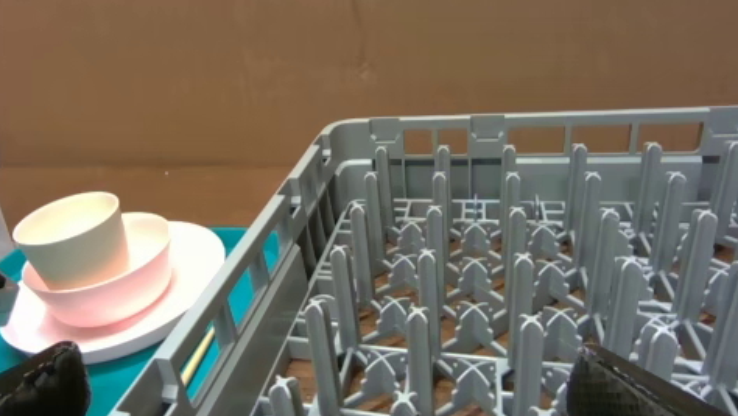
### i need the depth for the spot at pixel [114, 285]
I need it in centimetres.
36.0

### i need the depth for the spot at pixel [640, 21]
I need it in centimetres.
50.5

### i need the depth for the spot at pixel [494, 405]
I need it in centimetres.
29.3

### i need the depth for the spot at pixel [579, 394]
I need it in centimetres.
9.7

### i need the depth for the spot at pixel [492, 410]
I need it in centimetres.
29.1

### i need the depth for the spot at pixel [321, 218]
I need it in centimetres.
44.1

